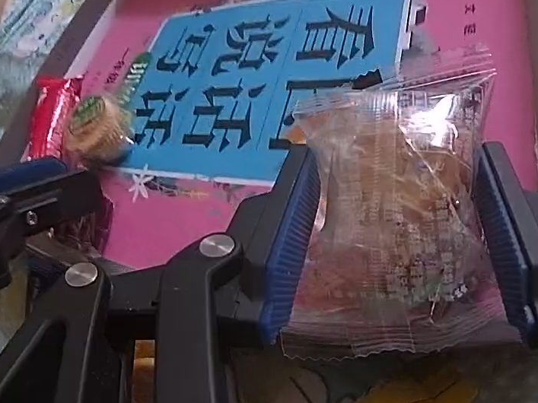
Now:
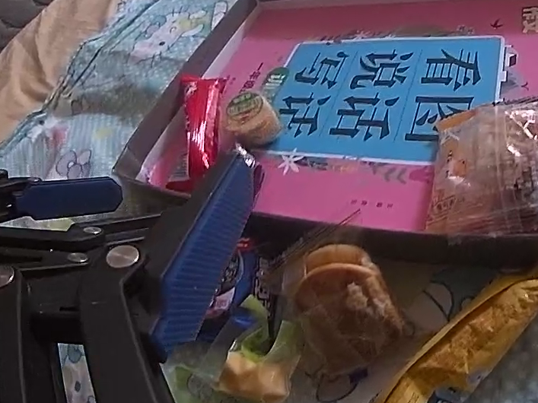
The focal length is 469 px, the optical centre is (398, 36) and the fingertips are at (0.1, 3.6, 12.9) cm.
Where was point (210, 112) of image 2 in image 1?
[57, 124]
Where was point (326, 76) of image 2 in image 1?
[188, 60]
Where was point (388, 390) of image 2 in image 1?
out of view
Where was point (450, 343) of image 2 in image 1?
out of view
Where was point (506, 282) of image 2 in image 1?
out of view
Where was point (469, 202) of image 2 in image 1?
[342, 245]
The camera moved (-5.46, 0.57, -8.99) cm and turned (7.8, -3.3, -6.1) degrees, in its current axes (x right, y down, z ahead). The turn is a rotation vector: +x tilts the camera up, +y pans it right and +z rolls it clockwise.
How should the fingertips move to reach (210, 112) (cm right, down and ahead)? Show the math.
Same point in image 1: (57, 124)
Lens distortion: too large to triangulate
Depth by eye ~ 30.2 cm
Right of the camera ~ -13.0 cm
Down from the camera ~ 5.2 cm
From the fingertips = (right, down, depth) - fingertips = (-13.0, 5.2, 30.2) - (0.1, 3.6, 12.9) = (-13.1, 1.6, 17.3) cm
Between the fingers? no
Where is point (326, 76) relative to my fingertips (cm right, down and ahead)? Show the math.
Same point in image 1: (188, 60)
Lens distortion: too large to triangulate
Depth by eye ~ 34.0 cm
Right of the camera = (x - centre x) * depth / focal length = (326 - 398) * 34.0 / 469 = -5.2 cm
Down from the camera = (y - centre y) * depth / focal length = (76 - 36) * 34.0 / 469 = 2.9 cm
From the fingertips = (right, down, depth) - fingertips = (-5.2, 2.9, 34.0) - (0.1, 3.6, 12.9) = (-5.3, -0.7, 21.1) cm
Between the fingers? no
